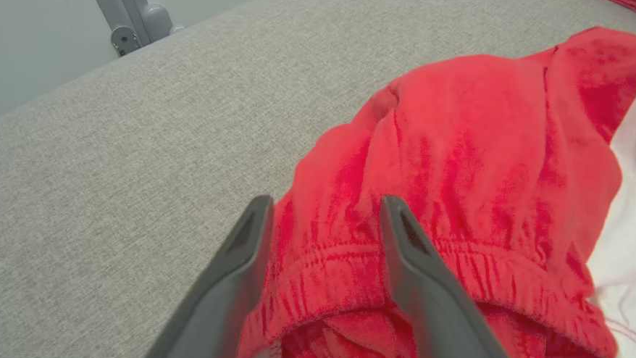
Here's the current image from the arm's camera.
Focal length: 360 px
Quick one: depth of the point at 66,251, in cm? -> 16.9 centimetres
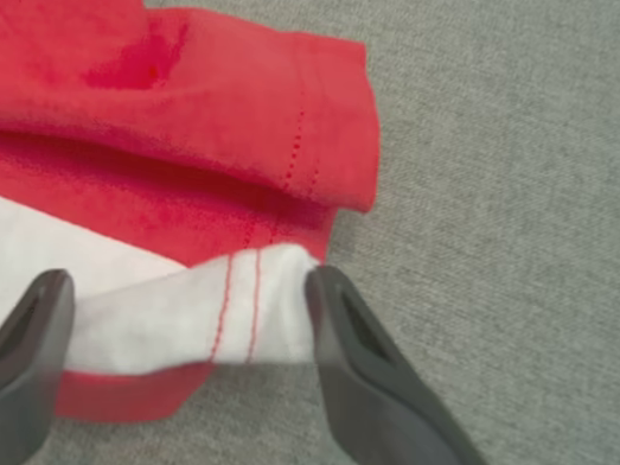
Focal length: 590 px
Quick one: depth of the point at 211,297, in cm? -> 10.5 centimetres
